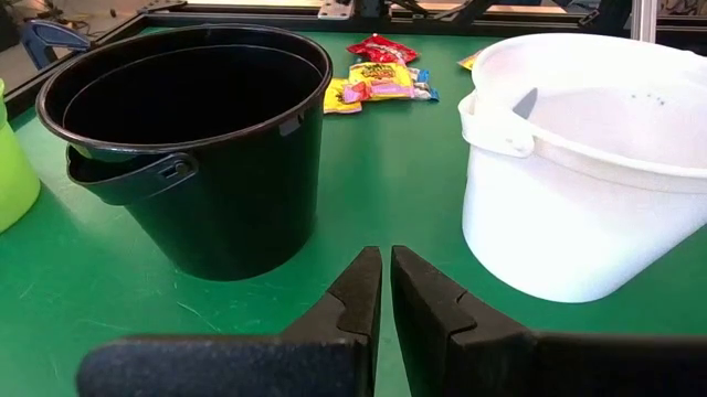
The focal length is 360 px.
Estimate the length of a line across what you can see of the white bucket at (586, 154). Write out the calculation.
Actual span ≈ 16.9 cm
Opposite edges: (582, 34), (582, 302)
Span in the image = 302 - 34 = 268 px
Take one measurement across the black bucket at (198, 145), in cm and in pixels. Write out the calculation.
Actual span ≈ 14.9 cm
Opposite edges: (163, 253), (191, 27)
Span in the image = √((191 - 163)² + (253 - 27)²) = 228 px
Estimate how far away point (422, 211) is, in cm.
27.6
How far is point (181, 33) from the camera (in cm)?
23.6
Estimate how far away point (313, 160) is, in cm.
20.9
